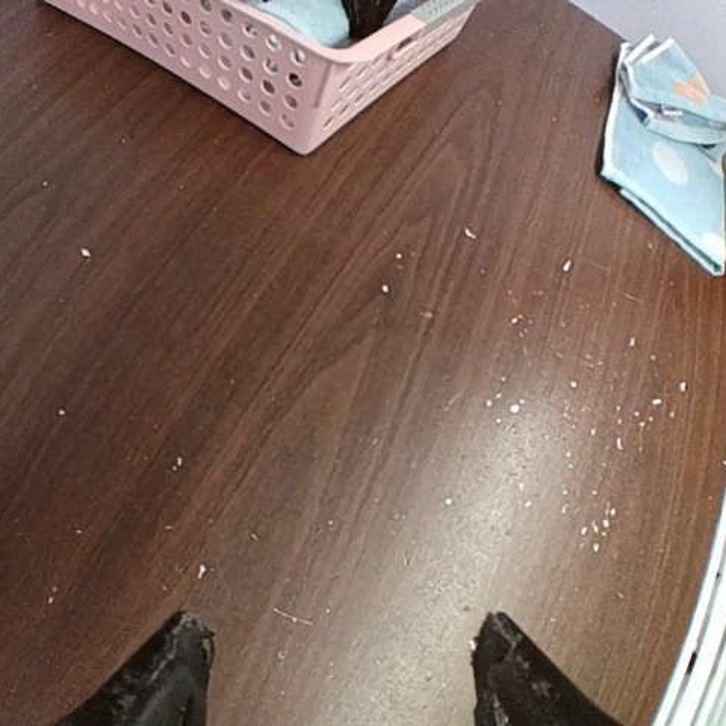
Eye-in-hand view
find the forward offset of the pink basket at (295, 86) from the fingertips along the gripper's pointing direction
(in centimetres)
19.7
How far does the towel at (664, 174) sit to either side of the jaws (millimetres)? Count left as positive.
-269
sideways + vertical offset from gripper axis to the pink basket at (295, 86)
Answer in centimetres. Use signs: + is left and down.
(+2.2, -12.5)
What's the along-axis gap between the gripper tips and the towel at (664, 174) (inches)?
12.5
